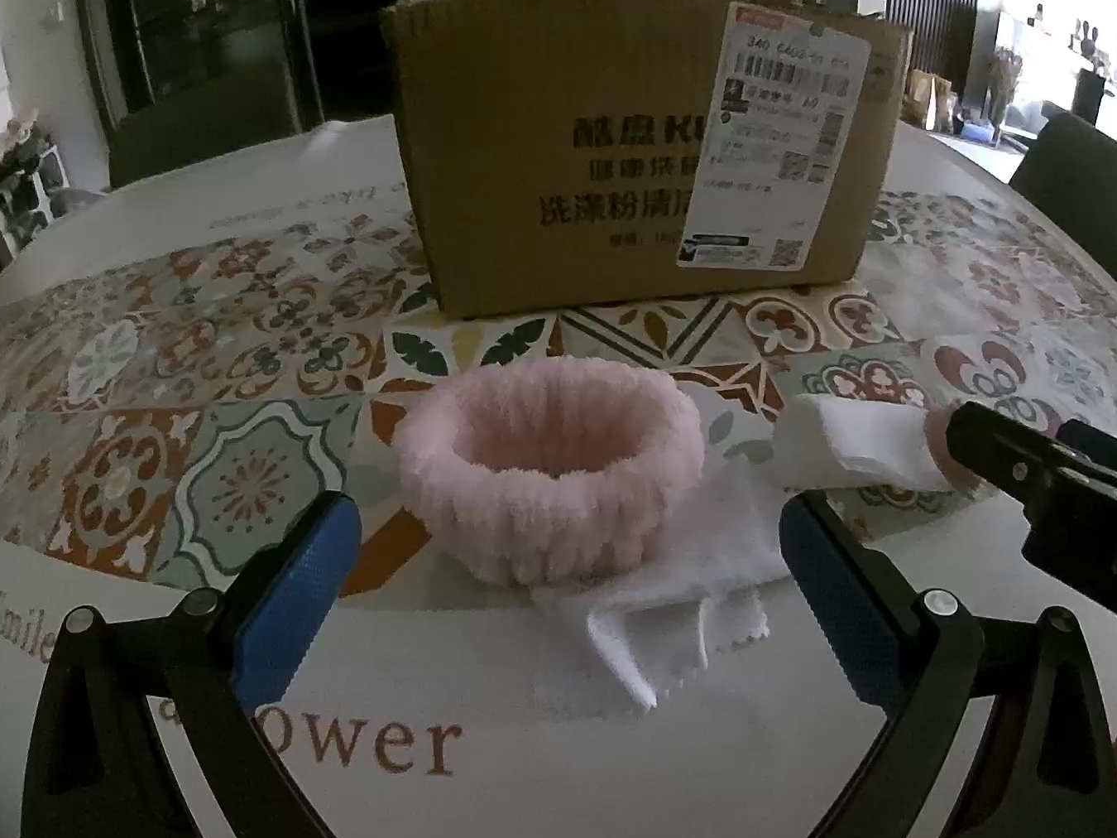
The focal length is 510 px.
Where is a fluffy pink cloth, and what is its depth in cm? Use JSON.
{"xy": [523, 488], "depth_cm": 12.0}
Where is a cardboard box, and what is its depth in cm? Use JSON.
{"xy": [536, 99], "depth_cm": 17.7}
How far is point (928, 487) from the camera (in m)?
0.145
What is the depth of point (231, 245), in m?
0.338
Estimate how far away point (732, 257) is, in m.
0.240
